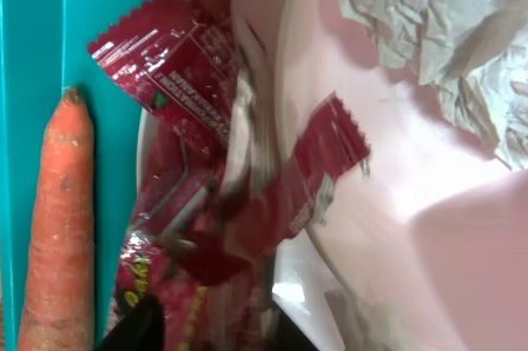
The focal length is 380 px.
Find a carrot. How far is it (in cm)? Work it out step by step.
Pixel: (55, 338)
Edges: (32, 237), (92, 244)
Size in pixels = √((92 - 32)² + (244 - 237)²) = 60 px
Actual size ≈ 2.0 cm
Distance from the camera = focal length × actual size / size in pixels = 380 × 2.0 / 60 = 12.7 cm
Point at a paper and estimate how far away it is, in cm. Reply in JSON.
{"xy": [480, 25], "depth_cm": 6.8}
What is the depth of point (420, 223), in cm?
11.5
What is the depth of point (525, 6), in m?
0.06
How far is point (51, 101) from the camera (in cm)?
12.9
